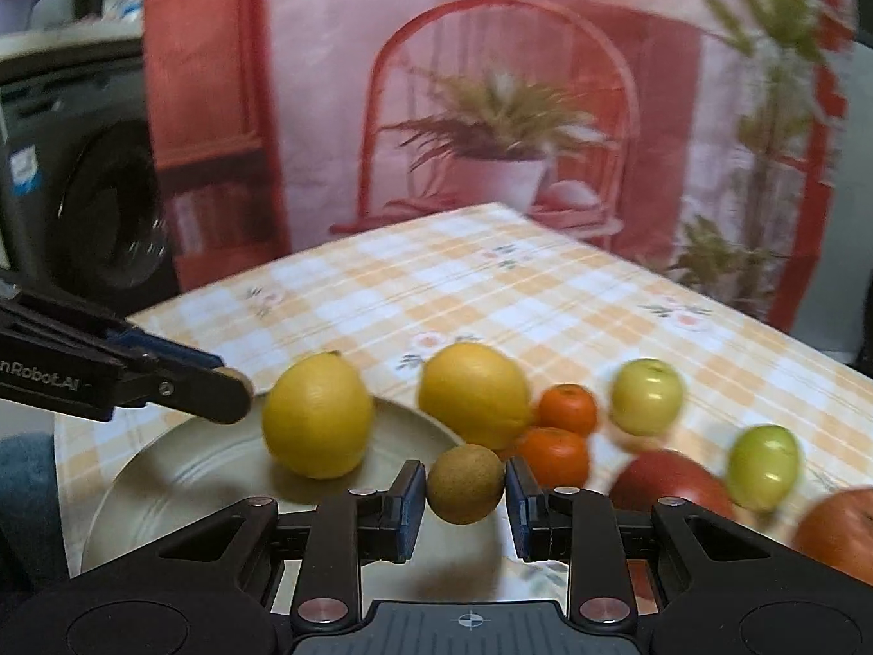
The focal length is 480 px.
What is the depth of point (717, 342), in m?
0.369
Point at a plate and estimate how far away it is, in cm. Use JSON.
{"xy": [203, 466], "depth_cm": 23.2}
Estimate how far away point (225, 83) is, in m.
0.531
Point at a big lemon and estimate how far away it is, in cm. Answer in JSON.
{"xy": [317, 417], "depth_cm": 21.0}
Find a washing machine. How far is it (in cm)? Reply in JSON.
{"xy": [85, 225], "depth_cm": 77.6}
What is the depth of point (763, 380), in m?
0.325
